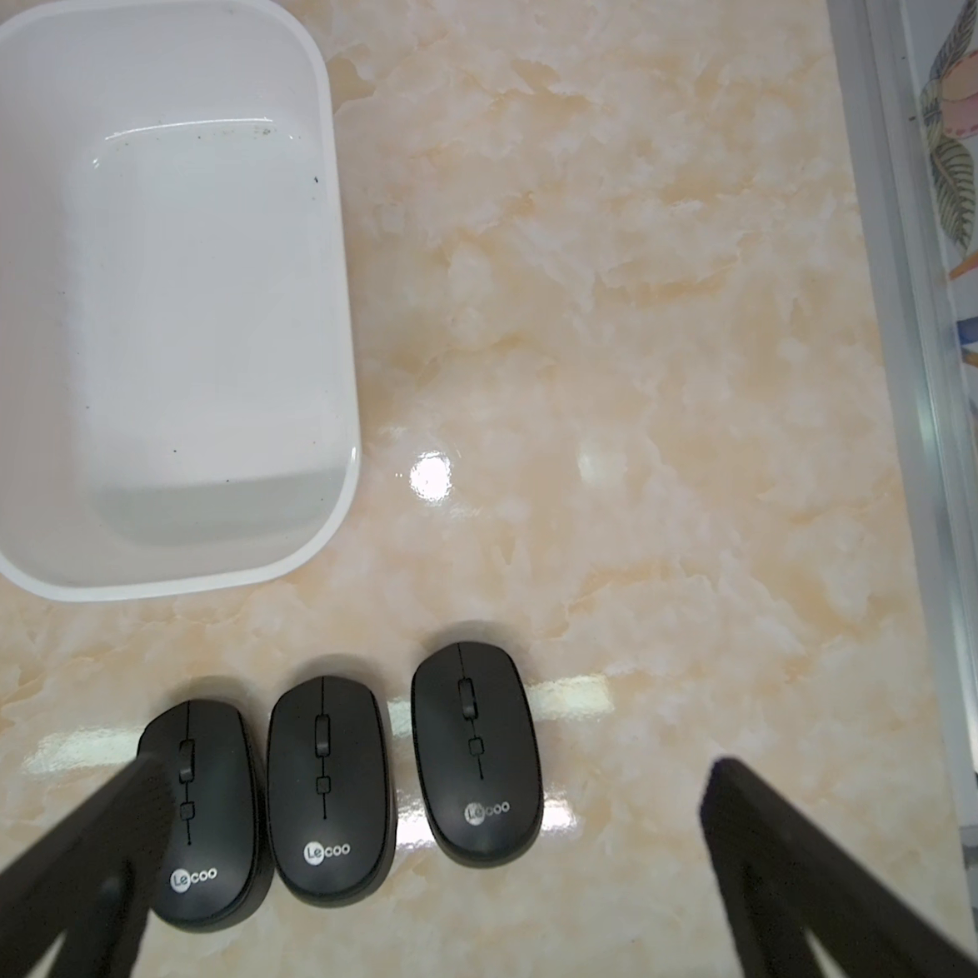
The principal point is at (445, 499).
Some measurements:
<question>The black mouse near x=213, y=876's position minus the fingertip position, in camera axes x forward, y left, z up, units of centimeters: what is it?</question>
<answer>(15.4, 10.0, -11.4)</answer>
<question>In centimeters, what are the coordinates of the black mice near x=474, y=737 in a camera-aligned frame (x forward, y left, z up) whose origin is the gripper's fingertip point?</question>
<answer>(16.5, -1.7, -6.1)</answer>
